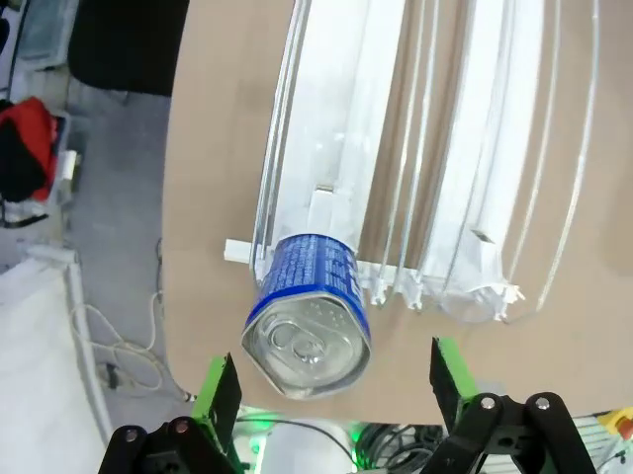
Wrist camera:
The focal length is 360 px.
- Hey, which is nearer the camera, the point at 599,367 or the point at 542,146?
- the point at 542,146
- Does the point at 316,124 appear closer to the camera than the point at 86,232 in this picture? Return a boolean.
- true
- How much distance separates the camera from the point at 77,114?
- approx. 1082 mm
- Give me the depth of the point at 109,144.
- approx. 1127 mm
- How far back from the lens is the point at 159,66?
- approx. 687 mm
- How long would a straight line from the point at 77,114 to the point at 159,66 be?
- approx. 706 mm
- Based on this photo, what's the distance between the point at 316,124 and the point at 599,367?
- approx. 414 mm
